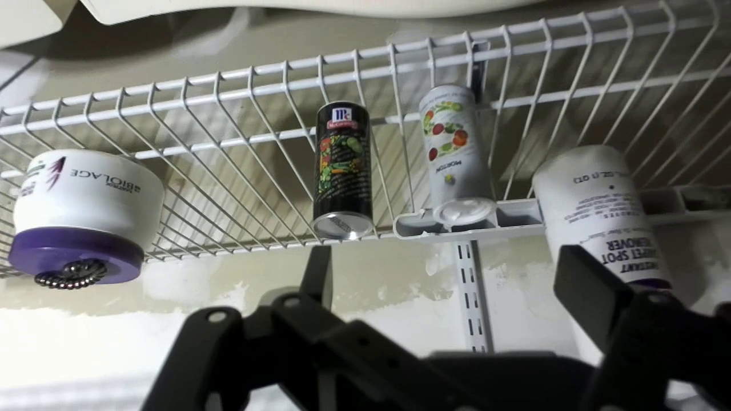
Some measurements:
Tell me the distance between the camera and the point at (335, 176). Roughly is fine. -> 270 millimeters.
Tell me the distance between the camera and the point at (105, 95). Roughly is fine. -> 306 millimeters.
For the log: distance between the point at (105, 95) and the point at (435, 339)? Roughly is fine. -> 425 millimeters.
